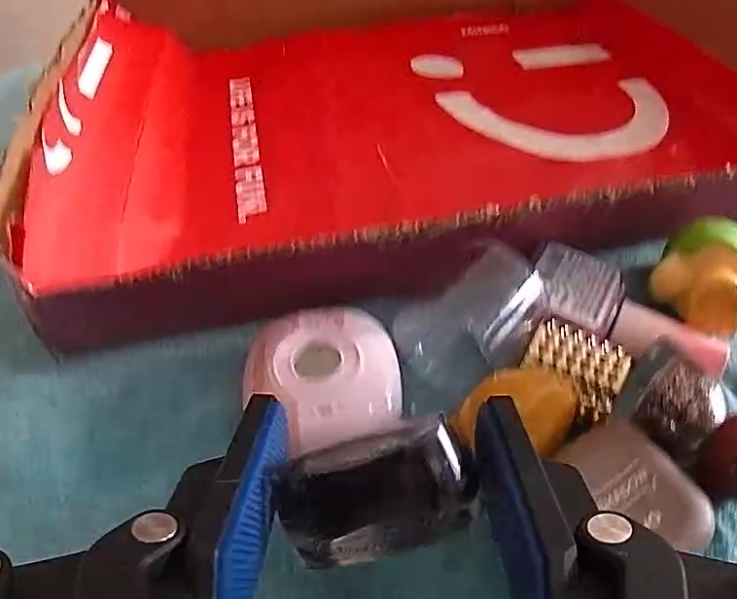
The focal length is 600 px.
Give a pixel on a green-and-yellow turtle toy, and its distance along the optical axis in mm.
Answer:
[715, 263], 181 mm

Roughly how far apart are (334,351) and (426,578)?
0.07 meters

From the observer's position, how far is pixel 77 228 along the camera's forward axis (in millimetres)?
215

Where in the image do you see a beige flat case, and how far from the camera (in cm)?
[647,481], 14.2 cm

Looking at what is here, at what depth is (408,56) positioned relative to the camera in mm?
355

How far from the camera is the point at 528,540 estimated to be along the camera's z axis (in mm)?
77

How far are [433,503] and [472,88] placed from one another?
0.27 meters

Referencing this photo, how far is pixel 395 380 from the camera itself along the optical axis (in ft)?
0.56

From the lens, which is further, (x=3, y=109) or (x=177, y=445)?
(x=3, y=109)

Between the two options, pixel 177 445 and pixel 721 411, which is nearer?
pixel 721 411

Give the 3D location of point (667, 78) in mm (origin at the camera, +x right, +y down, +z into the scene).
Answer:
(185, -134, 320)

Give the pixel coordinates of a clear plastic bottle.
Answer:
(462,311)

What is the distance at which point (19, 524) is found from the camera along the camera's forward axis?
156mm

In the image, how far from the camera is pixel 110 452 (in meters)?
0.18

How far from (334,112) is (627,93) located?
0.17m

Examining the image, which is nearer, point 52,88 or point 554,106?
point 52,88

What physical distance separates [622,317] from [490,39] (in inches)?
10.41

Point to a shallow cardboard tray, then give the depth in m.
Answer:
(579,224), 0.199 m

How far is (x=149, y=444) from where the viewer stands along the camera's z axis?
178mm

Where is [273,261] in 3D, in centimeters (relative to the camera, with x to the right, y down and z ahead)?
(-2.9, -1.1, 17.9)

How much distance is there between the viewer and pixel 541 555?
73mm
